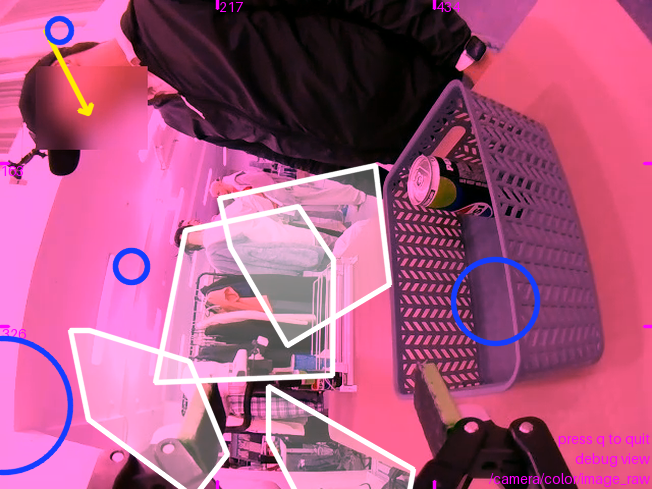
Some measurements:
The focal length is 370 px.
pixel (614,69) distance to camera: 28.2 centimeters
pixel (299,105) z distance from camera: 66.2 centimeters
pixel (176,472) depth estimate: 8.4 centimeters
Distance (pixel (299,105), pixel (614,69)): 53.7 centimeters
